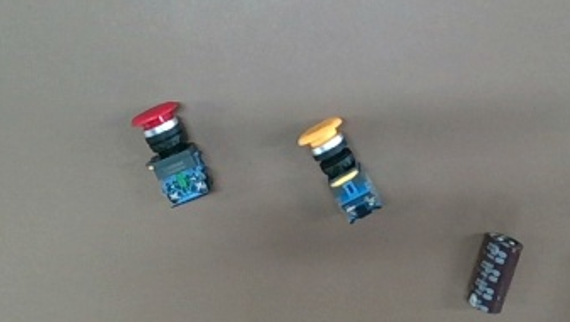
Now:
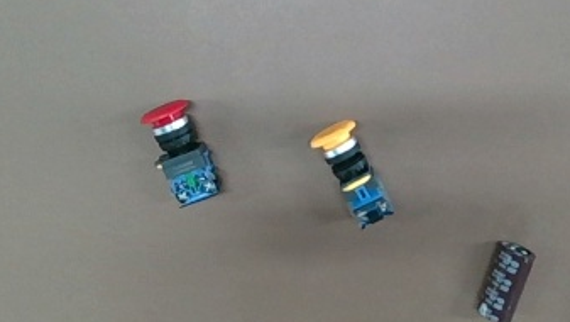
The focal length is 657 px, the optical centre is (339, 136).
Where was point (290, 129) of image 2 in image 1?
[278, 128]
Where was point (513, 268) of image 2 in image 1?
[501, 258]
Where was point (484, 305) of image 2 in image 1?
[474, 296]
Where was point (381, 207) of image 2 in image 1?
[369, 202]
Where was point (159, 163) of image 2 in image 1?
[151, 164]
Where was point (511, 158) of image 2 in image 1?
[496, 150]
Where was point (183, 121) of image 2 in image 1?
[173, 122]
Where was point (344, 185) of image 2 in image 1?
[332, 181]
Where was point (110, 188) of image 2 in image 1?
[104, 191]
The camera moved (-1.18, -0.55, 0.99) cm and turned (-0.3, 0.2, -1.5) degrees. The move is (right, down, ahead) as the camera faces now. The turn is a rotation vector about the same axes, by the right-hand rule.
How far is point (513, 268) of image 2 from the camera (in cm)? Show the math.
In image 1: (501, 258)
Lens distortion: small
Corrected for the turn = (501, 258) rotated by (0.3, -0.2, 1.5) degrees = (495, 259)
Shift in x = 495 - 513 = -18 px
Pixels from centre = 495 - 339 = 156 px
Depth = (focal length * move right - pixels from centre * move ahead) / shift = (657 * (-1.18) - 156 * 0.99) / (-18) = (-775.26 - 154.44) / (-18) = -929.7 / (-18) = 51.7 cm
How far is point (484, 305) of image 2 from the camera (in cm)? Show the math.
In image 1: (474, 296)
Lens distortion: small
Corrected for the turn = (474, 296) rotated by (0.3, -0.2, 1.5) degrees = (467, 296)
Shift in x = 467 - 484 = -17 px
Pixels from centre = 467 - 339 = 128 px
Depth = (focal length * move right - pixels from centre * move ahead) / shift = (657 * (-1.18) - 128 * 0.99) / (-17) = (-775.26 - 126.72) / (-17) = -901.98 / (-17) = 53.1 cm
